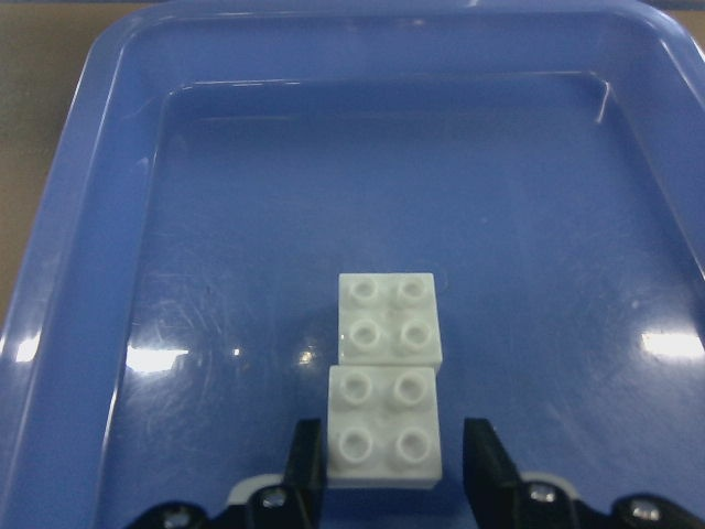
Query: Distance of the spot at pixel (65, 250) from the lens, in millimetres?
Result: 167
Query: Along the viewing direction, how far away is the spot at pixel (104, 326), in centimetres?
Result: 17.7
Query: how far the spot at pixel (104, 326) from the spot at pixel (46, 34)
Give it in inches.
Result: 7.5
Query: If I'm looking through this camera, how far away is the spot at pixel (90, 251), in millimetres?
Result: 179
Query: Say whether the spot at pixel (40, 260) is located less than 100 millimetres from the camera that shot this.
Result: no
